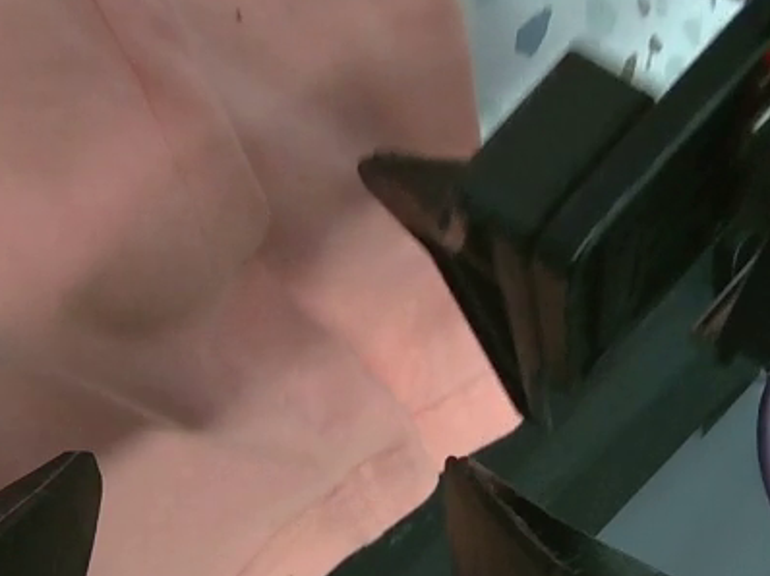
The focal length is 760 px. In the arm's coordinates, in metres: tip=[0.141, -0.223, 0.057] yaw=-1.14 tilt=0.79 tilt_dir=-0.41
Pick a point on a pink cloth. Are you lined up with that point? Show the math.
Pink cloth: at (24, 134)
Spot straight below the gripper: (166, 397)
Offset right in the picture: about -0.027 m
Offset up in the picture: about 0.062 m
Picture right, in the arm's axes = (cos(yaw), sin(yaw)) = (cos(-1.14), sin(-1.14)) = (0.418, -0.909)
Picture up, in the arm's axes = (-sin(yaw), cos(yaw)) = (0.909, 0.418)
Move = offset right * picture right + offset up * picture up = -0.027 * (0.418, -0.909) + 0.062 * (0.909, 0.418) = (0.045, 0.050) m
New position = tip + move = (0.141, -0.223) + (0.045, 0.050) = (0.186, -0.173) m
Distance to move = sqrt(0.045^2 + 0.050^2) = 0.067 m
Lined up (within 0.02 m)? 0.067 >= 0.02, so no
